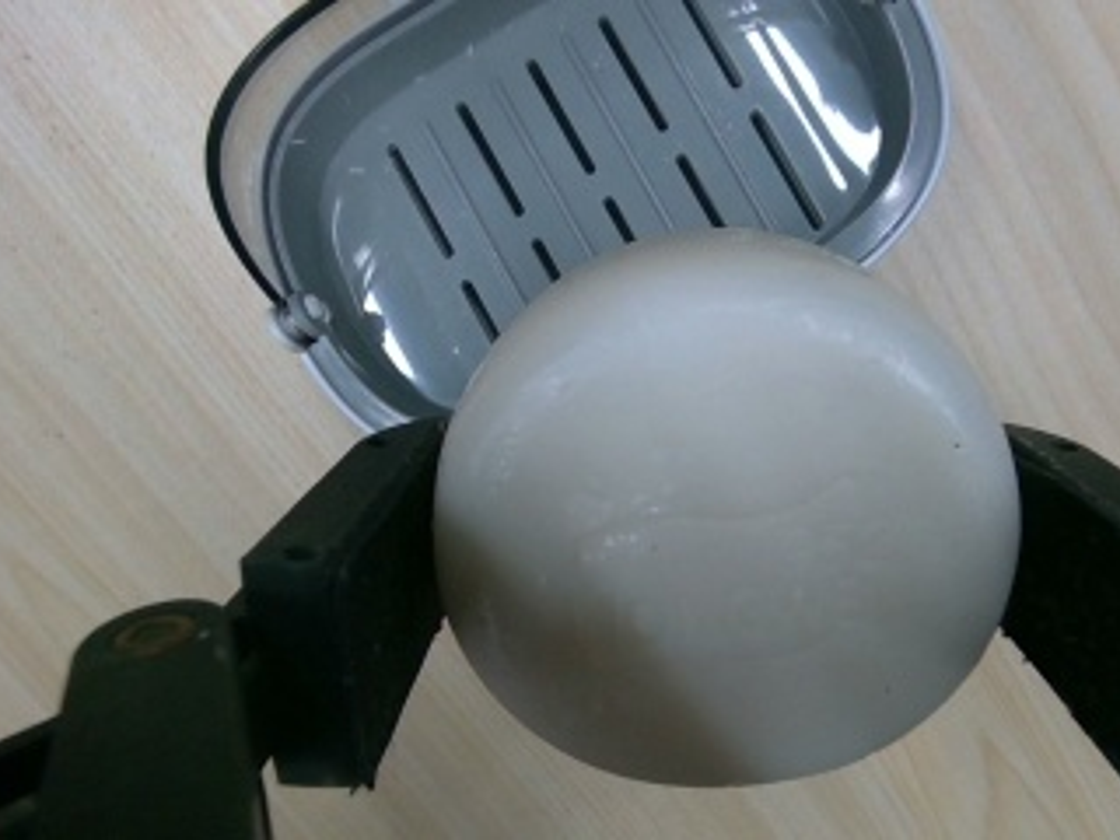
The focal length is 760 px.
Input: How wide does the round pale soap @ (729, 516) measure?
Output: 2.4 inches
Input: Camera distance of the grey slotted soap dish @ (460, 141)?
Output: 6.6 inches
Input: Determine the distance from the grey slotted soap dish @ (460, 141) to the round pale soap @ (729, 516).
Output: 5.0 inches
